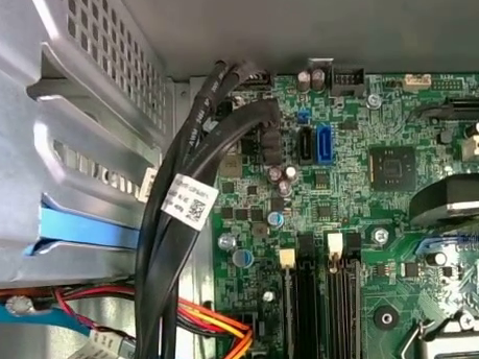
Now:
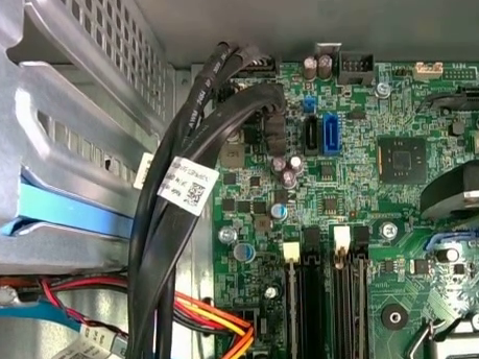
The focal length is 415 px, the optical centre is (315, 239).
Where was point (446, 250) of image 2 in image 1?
[434, 254]
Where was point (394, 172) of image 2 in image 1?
[385, 180]
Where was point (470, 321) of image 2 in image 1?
[458, 321]
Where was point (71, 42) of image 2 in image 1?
[81, 71]
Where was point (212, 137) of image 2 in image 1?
[211, 155]
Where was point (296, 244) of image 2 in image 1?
[292, 251]
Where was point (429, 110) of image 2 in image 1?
[418, 119]
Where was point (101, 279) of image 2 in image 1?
[110, 287]
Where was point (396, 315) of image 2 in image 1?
[387, 316]
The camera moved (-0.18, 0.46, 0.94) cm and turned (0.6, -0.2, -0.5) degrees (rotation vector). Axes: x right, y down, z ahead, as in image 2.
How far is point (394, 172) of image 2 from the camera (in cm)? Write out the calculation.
In image 1: (385, 180)
Lens distortion: small
Without the rotation = (385, 180) rotated by (-0.6, 0.2, 0.5) degrees = (387, 185)
Parallax in y = 185 - 172 = 13 px
Pixels from centre = 185 - 239 = -54 px
Depth = (focal length * move down - pixels from centre * move ahead) / parallax = (415 * 0.46 - (-54) * 0.94) / 13 = (190.9 - (-50.76)) / 13 = 241.66 / 13 = 18.6 cm
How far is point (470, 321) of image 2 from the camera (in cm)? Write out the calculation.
In image 1: (458, 321)
Lens distortion: small
Without the rotation = (458, 321) rotated by (-0.6, 0.2, 0.5) degrees = (459, 327)
Parallax in x = 459 - 470 = -11 px
Pixels from centre = 459 - 315 = 144 px
Depth = (focal length * move right - pixels from centre * move ahead) / parallax = (415 * (-0.18) - 144 * 0.94) / (-11) = (-74.7 - 135.36) / (-11) = -210.06 / (-11) = 19.1 cm
